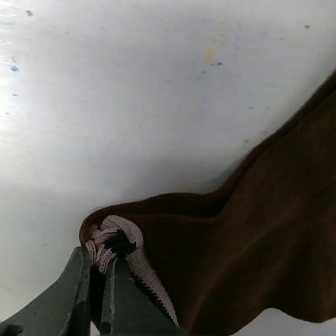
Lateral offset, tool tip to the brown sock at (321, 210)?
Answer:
About 9.3 cm right, I think.
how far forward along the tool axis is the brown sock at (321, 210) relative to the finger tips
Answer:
Still 2.8 cm.
